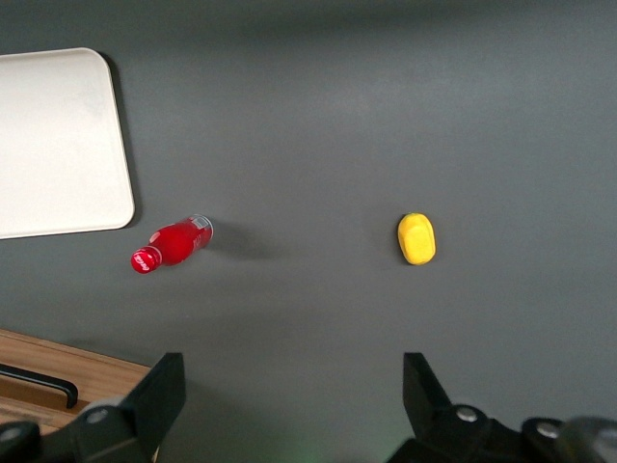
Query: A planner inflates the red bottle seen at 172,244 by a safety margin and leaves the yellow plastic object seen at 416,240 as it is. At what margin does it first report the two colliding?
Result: ~28 cm
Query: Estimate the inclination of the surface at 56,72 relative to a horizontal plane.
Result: ~1 degree
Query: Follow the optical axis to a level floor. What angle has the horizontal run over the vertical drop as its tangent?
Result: ~11 degrees
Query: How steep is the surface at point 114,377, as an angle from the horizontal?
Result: ~67 degrees
